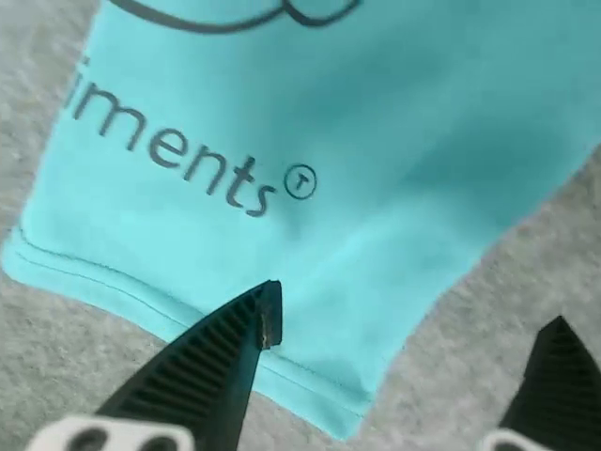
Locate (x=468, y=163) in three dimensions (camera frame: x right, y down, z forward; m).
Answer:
(0.055, -0.022, 0.148)

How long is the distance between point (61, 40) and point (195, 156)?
66 mm

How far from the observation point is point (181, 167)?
0.168 m

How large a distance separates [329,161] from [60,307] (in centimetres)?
14.8

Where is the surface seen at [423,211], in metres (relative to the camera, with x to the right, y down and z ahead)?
(0.042, -0.005, 0.156)

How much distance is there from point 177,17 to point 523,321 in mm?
170

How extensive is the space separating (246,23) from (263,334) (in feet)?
0.344

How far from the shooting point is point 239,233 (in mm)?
172

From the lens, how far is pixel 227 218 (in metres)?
0.171

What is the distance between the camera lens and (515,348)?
16.7 centimetres

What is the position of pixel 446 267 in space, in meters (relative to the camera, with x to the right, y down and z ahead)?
(0.052, 0.016, 0.162)

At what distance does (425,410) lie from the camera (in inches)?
7.22

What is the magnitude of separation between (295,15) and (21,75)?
0.114 m

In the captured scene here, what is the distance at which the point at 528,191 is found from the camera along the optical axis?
14.7 cm

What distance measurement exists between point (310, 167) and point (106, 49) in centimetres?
8.8

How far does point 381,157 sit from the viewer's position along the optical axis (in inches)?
6.01

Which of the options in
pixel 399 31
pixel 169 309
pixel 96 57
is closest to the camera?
pixel 399 31

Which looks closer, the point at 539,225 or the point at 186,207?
the point at 539,225

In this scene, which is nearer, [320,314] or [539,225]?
[539,225]

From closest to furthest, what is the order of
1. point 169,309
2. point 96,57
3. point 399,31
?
point 399,31 → point 96,57 → point 169,309

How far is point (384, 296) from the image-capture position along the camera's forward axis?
17.1 cm

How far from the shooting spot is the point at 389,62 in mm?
143

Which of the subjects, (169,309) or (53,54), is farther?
(169,309)
